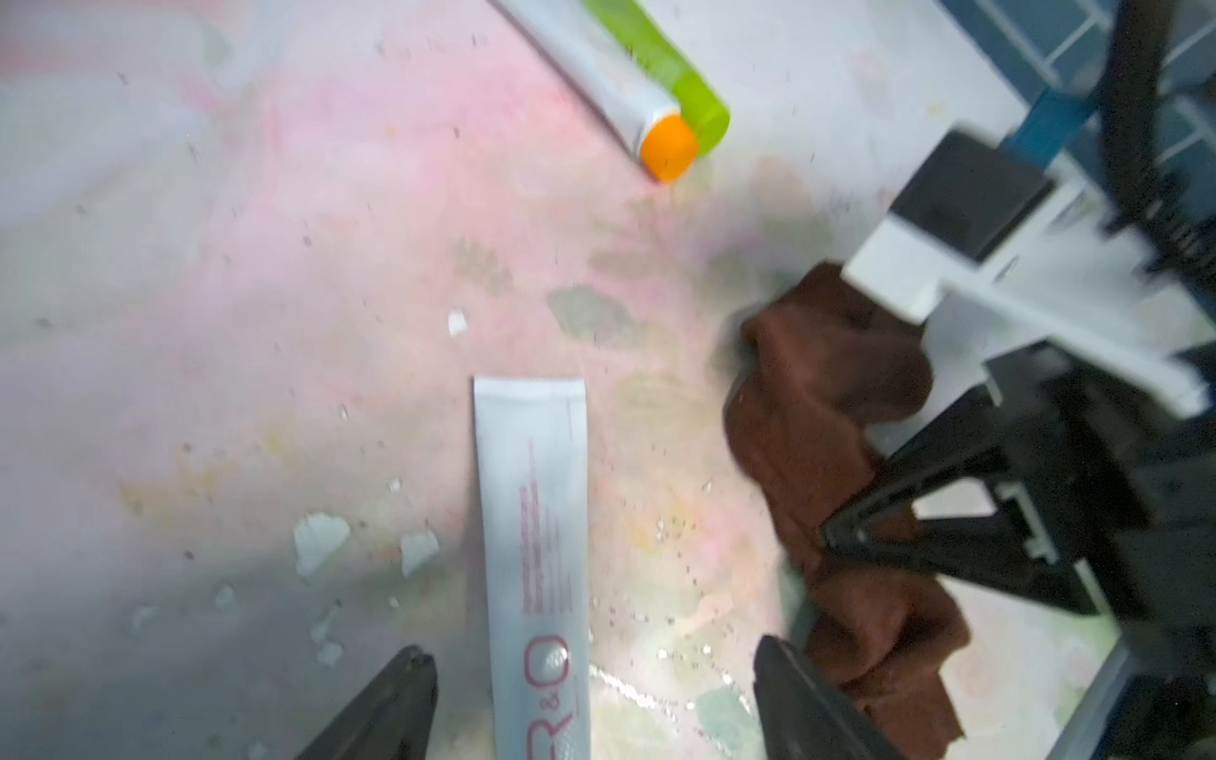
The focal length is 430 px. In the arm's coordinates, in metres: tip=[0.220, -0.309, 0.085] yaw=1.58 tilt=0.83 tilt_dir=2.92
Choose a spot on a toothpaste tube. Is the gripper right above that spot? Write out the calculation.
Toothpaste tube: pixel (532, 558)
Where the gripper would land: (549, 603)
Gap right in the image ≈ -0.008 m
Gap up in the image ≈ 0.016 m
Image right, in the arm's axes = (cos(yaw), sin(yaw)) = (cos(1.58), sin(1.58)) = (-0.009, 1.000)
Image up, in the arm's axes = (-sin(yaw), cos(yaw)) = (-1.000, -0.009)
Move = gap right · image right + gap up · image up = -0.008 · (-0.009, 1.000) + 0.016 · (-1.000, -0.009) = (-0.016, -0.008) m
Target = tip + move = (0.220, -0.309) + (-0.016, -0.008) = (0.204, -0.317) m
Distance to move = √((-0.016)² + (-0.008)²) = 0.018 m
Lined up (within 0.02 m)? 0.018 < 0.02, so yes
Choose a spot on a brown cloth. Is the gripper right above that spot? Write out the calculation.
Brown cloth: pixel (822, 394)
Where the gripper would land: (549, 603)
Gap right in the image ≈ 0.120 m
Gap up in the image ≈ 0.082 m
Image right, in the arm's axes = (cos(yaw), sin(yaw)) = (cos(1.58), sin(1.58)) = (-0.009, 1.000)
Image up, in the arm's axes = (-sin(yaw), cos(yaw)) = (-1.000, -0.009)
Move = gap right · image right + gap up · image up = 0.120 · (-0.009, 1.000) + 0.082 · (-1.000, -0.009) = (-0.083, 0.119) m
Target = tip + move = (0.220, -0.309) + (-0.083, 0.119) = (0.137, -0.190) m
Distance to move = √((-0.083)² + 0.119²) = 0.145 m
Lined up (within 0.02 m)? 0.145 ≥ 0.02, so no
